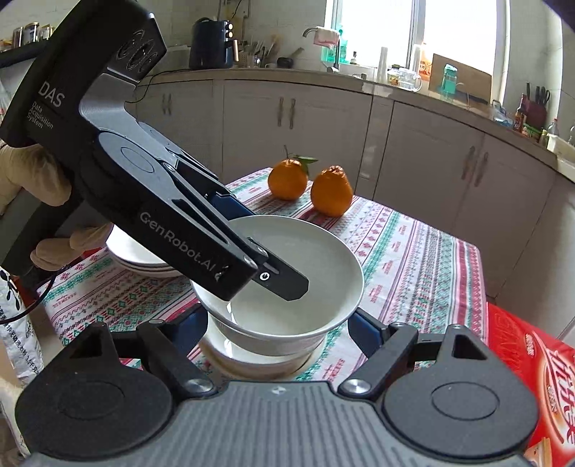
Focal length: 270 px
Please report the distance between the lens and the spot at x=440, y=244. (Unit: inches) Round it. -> Roughly 18 inches from the viewpoint.
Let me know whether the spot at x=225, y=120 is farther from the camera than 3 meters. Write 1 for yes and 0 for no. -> 0
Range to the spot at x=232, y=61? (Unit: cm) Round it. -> Approximately 119 centimeters.
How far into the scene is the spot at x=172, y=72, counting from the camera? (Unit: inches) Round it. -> The depth is 50 inches.
